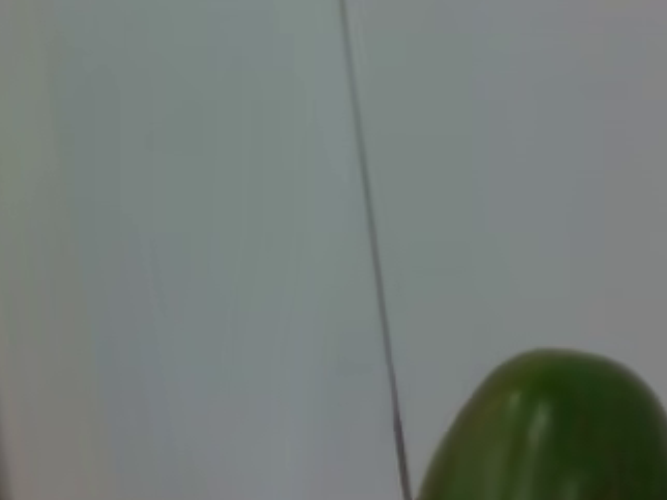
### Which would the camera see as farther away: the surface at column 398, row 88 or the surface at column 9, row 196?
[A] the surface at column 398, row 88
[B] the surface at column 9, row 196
B

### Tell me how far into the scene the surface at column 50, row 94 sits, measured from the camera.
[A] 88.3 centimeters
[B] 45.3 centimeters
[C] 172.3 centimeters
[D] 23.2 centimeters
A

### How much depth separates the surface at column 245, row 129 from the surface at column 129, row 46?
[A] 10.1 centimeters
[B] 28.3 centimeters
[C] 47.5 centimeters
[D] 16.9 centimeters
A

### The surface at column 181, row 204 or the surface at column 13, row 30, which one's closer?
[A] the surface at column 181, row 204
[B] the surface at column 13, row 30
A

